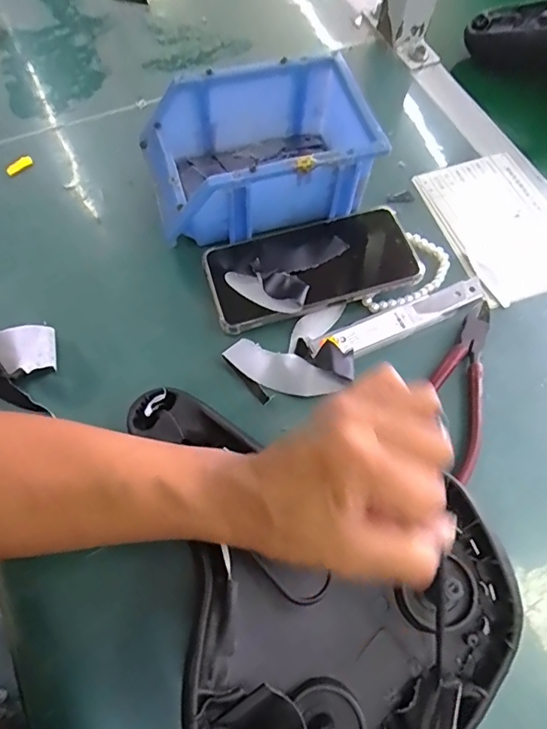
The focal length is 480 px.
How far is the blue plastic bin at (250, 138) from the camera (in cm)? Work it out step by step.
Opposite edges: (151, 174), (376, 119)
True size ~ 19.3 cm
Apparent size = sqrt((376 - 151)**2 + (174 - 119)**2) = 232 px
Distance from the camera = focal length * true size / apparent size = 480 * 19.3 / 232 = 39.9 cm
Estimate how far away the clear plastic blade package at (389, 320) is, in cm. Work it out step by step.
Opposite edges: (313, 354), (480, 285)
True size ~ 14.3 cm
Apparent size = sqrt((480 - 313)**2 + (354 - 285)**2) = 181 px
Distance from the camera = focal length * true size / apparent size = 480 * 14.3 / 181 = 37.9 cm
